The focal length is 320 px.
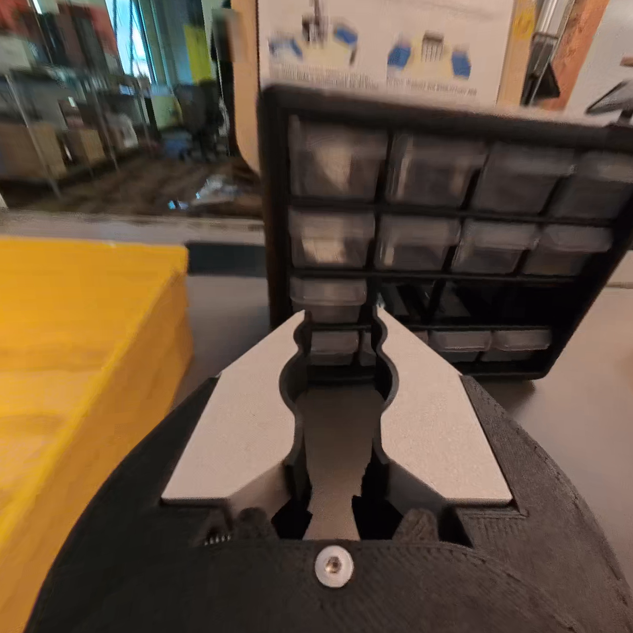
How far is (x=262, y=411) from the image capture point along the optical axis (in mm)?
83

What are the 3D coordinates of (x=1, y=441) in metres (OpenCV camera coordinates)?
(-0.219, 0.089, 0.240)

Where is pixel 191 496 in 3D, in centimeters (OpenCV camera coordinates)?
(-2.4, 3.6, 6.4)

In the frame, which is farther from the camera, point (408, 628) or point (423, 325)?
point (423, 325)

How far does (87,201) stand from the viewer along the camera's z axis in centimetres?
310.1

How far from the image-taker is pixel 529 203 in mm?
216

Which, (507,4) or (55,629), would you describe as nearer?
(55,629)

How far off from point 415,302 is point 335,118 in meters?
0.168

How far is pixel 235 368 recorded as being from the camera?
10.0cm

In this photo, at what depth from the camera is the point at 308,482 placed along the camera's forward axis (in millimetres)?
217

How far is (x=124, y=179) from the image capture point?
3.768 m

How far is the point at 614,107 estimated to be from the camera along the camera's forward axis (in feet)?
0.698

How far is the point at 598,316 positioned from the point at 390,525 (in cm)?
43.2

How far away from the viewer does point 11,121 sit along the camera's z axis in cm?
285.7

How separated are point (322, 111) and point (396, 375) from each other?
0.476ft

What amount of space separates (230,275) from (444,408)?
0.426m

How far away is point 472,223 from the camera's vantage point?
0.720ft

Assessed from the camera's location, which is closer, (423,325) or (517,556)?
(517,556)

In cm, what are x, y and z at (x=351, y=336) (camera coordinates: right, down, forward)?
(3.0, 1.8, 26.5)

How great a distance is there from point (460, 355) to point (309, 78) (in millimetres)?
348

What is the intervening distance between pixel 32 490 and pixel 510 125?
0.885 ft

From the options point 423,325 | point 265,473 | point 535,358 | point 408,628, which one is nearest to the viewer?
point 408,628

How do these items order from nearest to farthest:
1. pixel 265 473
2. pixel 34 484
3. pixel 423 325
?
pixel 265 473 → pixel 34 484 → pixel 423 325
